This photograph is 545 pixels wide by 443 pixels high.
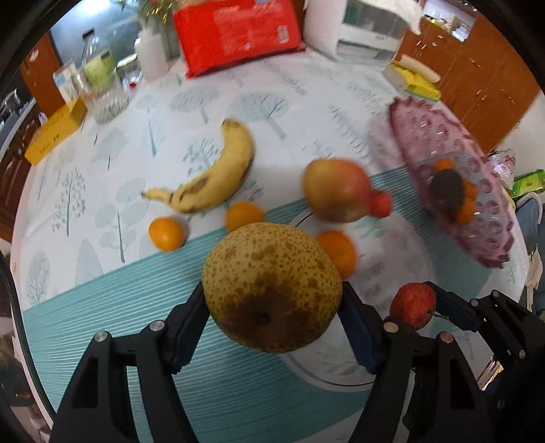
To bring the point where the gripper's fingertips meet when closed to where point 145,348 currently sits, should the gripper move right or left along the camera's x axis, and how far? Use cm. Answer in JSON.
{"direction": "left", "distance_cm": 4.6}

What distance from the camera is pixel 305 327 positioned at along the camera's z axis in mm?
82

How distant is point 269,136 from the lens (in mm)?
250

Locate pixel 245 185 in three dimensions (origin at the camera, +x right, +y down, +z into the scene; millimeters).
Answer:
(-28, -48, 219)

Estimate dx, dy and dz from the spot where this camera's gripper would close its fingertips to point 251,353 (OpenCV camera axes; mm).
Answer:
(-17, 71, 29)

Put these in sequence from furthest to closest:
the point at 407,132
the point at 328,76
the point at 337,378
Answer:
the point at 328,76 > the point at 407,132 > the point at 337,378

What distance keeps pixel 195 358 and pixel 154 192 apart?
0.166 metres

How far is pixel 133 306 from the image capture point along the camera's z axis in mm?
164

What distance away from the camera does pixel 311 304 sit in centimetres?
8.1

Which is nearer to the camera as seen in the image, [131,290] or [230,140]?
[131,290]

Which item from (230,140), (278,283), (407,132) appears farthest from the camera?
(407,132)

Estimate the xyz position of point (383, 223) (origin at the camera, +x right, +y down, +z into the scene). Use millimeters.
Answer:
(127, -9, 214)

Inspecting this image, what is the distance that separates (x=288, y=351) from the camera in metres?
0.089

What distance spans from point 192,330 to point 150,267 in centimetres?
13.0

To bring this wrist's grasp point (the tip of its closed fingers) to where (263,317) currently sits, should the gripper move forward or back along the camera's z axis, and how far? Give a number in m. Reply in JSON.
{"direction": "back", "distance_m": 0.048}

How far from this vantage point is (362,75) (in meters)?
0.360

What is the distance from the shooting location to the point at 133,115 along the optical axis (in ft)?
0.873

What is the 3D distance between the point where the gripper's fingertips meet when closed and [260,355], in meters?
0.079

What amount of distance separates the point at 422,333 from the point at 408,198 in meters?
0.171

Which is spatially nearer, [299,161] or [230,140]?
[230,140]

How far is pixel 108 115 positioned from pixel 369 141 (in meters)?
0.454

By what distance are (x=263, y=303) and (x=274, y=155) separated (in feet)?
0.650

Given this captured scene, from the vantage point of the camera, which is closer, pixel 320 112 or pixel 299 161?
pixel 299 161

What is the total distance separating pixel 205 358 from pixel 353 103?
421 mm

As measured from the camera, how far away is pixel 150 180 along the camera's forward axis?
0.711 feet

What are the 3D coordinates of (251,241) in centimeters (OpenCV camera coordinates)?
(-0.8, 0.4, 8.8)

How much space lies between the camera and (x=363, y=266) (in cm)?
19.4
